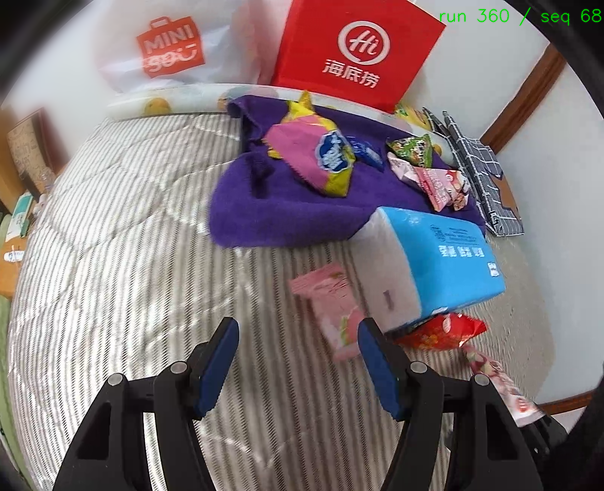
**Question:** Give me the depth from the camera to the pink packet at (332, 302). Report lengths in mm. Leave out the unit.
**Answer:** 151

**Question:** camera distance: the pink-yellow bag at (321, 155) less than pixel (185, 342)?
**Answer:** no

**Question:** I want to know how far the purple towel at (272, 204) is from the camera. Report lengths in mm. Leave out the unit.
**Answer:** 158

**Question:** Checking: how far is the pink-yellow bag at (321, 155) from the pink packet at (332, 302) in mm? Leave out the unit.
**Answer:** 114

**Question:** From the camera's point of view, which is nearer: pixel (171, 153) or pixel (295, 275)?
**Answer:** pixel (295, 275)

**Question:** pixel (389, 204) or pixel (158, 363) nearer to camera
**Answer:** pixel (158, 363)

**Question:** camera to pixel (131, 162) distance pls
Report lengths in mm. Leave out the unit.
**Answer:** 192

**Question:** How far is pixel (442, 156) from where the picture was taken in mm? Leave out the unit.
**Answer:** 377

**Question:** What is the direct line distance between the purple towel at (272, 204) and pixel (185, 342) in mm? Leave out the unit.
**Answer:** 111

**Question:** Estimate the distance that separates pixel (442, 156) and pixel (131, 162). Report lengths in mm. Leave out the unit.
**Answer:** 534

